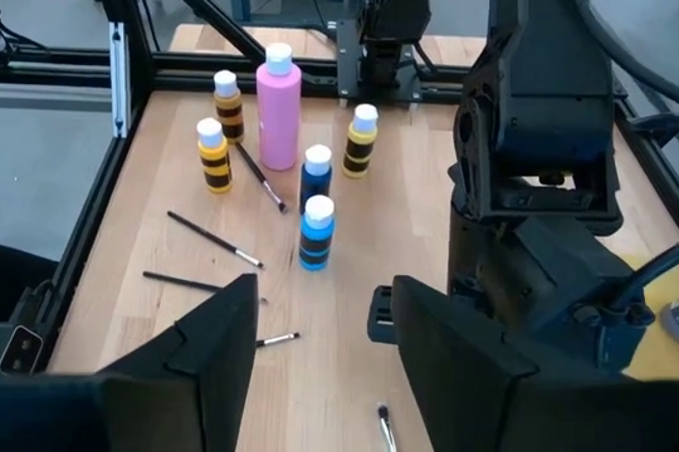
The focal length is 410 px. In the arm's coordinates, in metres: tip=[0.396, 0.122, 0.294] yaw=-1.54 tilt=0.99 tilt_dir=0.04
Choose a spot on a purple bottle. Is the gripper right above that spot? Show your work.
Purple bottle: pixel (277, 73)
Spot straight below the gripper: (304, 449)
Offset right in the image: about -0.028 m
Offset up in the image: about 0.336 m
Image right, in the arm's axes = (cos(yaw), sin(yaw)) = (cos(-1.54), sin(-1.54)) = (0.031, -1.000)
Image up, in the arm's axes = (-sin(yaw), cos(yaw)) = (1.000, 0.031)
Move = offset right * image right + offset up * image up = -0.028 * (0.031, -1.000) + 0.336 * (1.000, 0.031) = (0.335, 0.038) m
Target = tip + move = (0.396, 0.122) + (0.335, 0.038) = (0.731, 0.160) m
Distance to move = sqrt(0.335^2 + 0.038^2) = 0.337 m
Lined up (within 0.02 m)? 0.337 >= 0.02, so no
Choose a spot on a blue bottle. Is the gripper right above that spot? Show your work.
Blue bottle: pixel (320, 207)
Spot straight below the gripper: (304, 449)
Offset right in the image: about 0.015 m
Offset up in the image: about 0.192 m
Image right, in the arm's axes = (cos(yaw), sin(yaw)) = (cos(-1.54), sin(-1.54)) = (0.031, -1.000)
Image up, in the arm's axes = (-sin(yaw), cos(yaw)) = (1.000, 0.031)
Move = offset right * image right + offset up * image up = 0.015 * (0.031, -1.000) + 0.192 * (1.000, 0.031) = (0.192, -0.009) m
Target = tip + move = (0.396, 0.122) + (0.192, -0.009) = (0.588, 0.113) m
Distance to move = sqrt(0.192^2 + (-0.009)^2) = 0.192 m
Lined up (within 0.02 m)? 0.192 >= 0.02, so no
